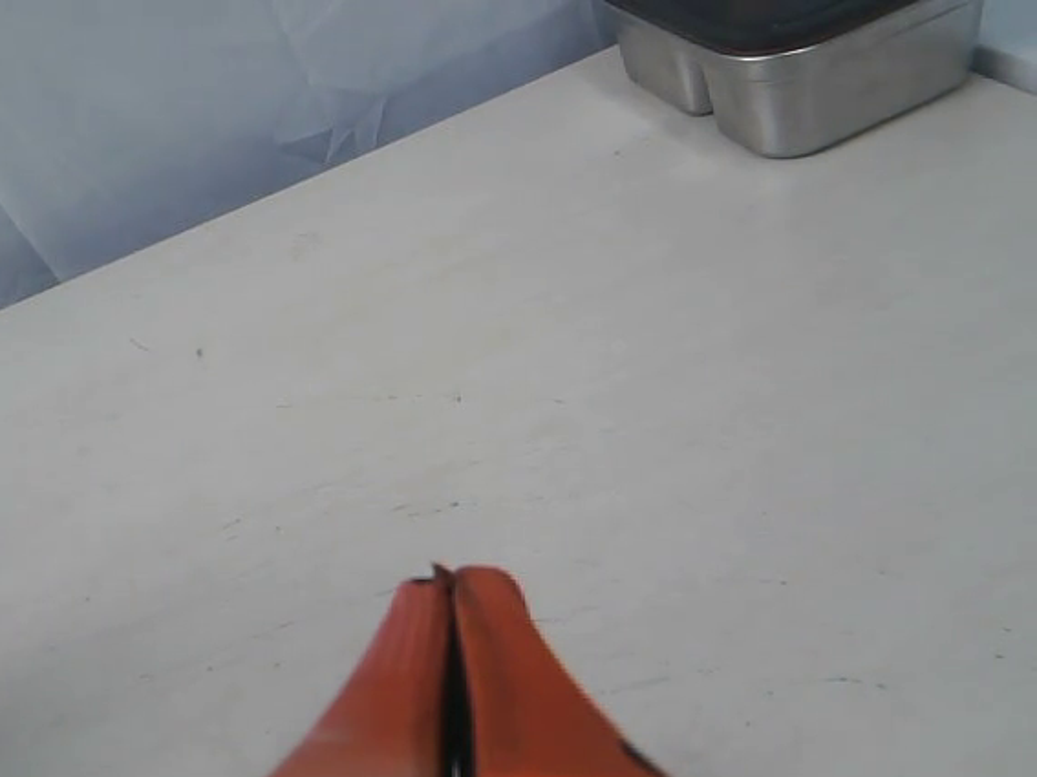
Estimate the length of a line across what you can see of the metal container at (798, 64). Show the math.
Real size ≈ 20.0 cm
Opposite edges: (631, 79), (964, 79)
Apparent size = 964 − 631 = 333 px
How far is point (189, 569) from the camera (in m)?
0.39
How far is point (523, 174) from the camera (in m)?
0.56
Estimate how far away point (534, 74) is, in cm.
71.8
